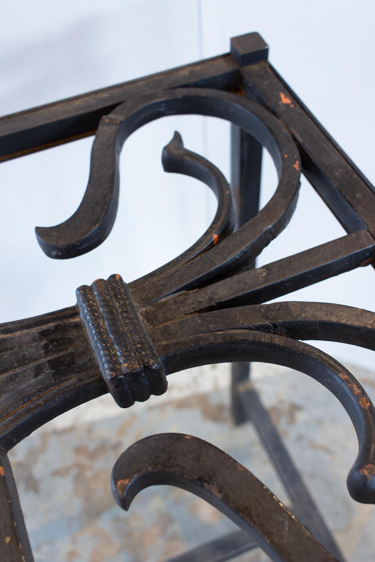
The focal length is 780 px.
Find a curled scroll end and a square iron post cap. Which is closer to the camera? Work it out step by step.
Curled scroll end: pixel (71, 238), depth ≈ 52.8 cm
Square iron post cap: pixel (249, 49), depth ≈ 63.8 cm
Comparison: 52.8 < 63.8
Closer: curled scroll end
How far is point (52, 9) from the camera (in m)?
0.717
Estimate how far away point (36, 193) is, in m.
0.849
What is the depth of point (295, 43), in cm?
83.4
